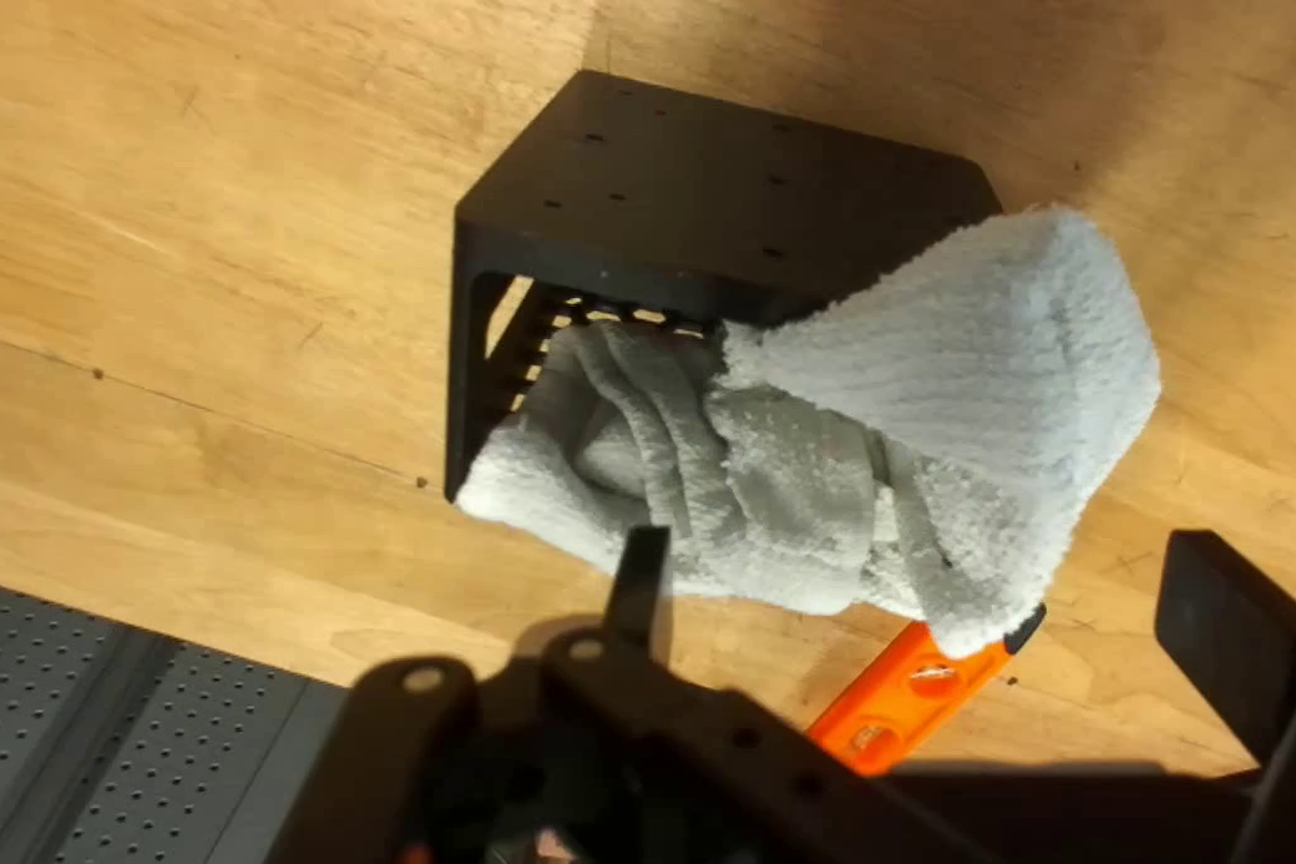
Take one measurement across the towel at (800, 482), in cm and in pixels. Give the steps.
Actual span: about 14.1 cm
Edge pixels: (554, 546), (1161, 389)
Span in pixels = sqrt((1161 - 554)^2 + (546 - 389)^2) = 627 px
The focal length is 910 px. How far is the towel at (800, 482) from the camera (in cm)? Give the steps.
Depth = focal length * actual span / span in pixels = 910 * 14.1 / 627 = 20.5 cm
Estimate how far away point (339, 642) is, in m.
0.452
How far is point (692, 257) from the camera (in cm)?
19.7
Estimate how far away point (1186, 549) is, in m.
0.151
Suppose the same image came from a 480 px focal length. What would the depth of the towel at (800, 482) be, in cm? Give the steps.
Depth = focal length * actual span / span in pixels = 480 * 14.1 / 627 = 10.8 cm
